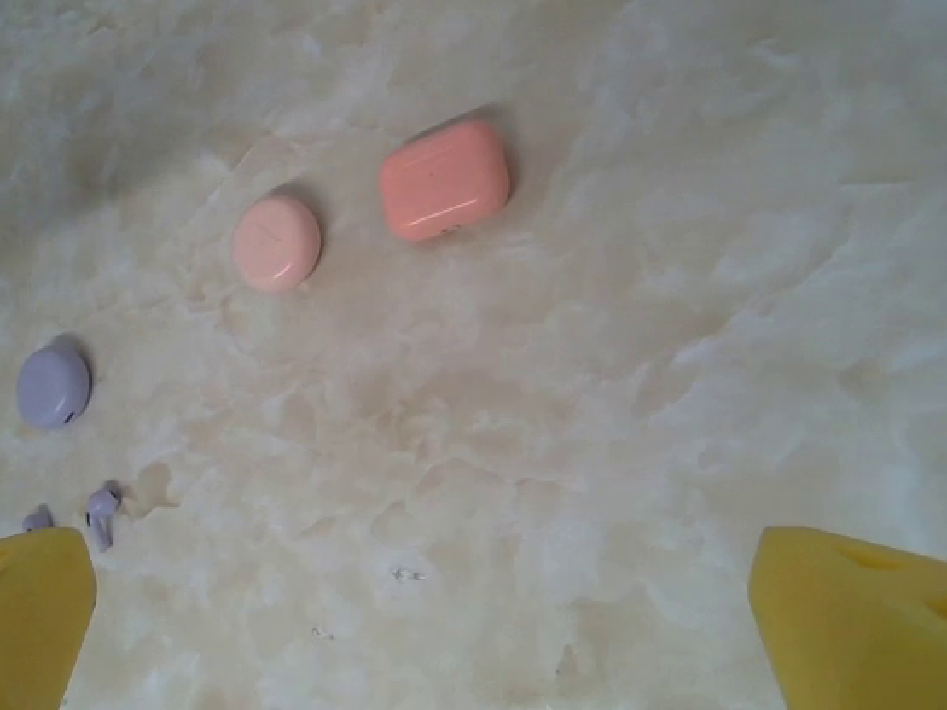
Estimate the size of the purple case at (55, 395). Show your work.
Actual span ~ 4.8 cm
Opposite edges: (34, 351), (69, 422)
Apparent span = sqrt((69 - 34)**2 + (422 - 351)**2) = 79 px
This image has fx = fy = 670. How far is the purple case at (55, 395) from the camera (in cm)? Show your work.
Depth = focal length * actual span / apparent span = 670 * 4.8 / 79 = 40.7 cm
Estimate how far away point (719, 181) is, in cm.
25.8
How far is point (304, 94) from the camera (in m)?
0.360
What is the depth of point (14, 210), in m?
0.462
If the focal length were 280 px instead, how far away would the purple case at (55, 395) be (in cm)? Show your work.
Depth = focal length * actual span / apparent span = 280 * 4.8 / 79 = 17.0 cm
